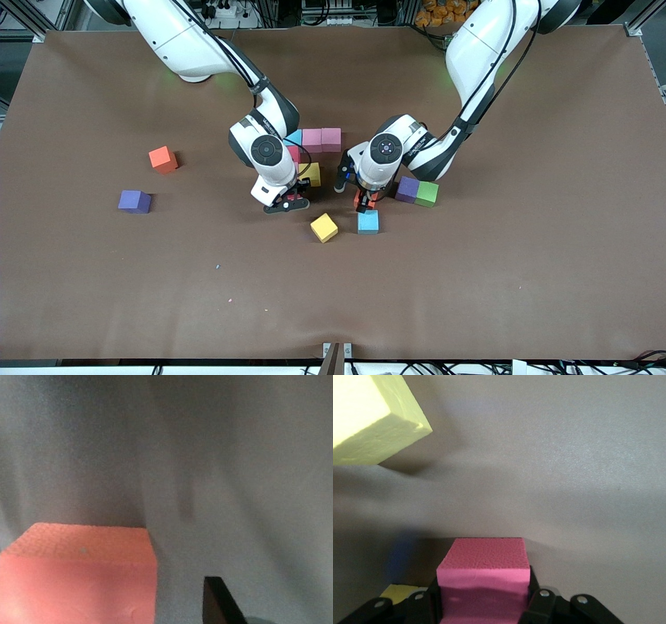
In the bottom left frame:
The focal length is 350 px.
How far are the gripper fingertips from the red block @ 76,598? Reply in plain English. The Euclidean distance from the gripper fingertips to the red block @ 76,598 is 4.0 centimeters.
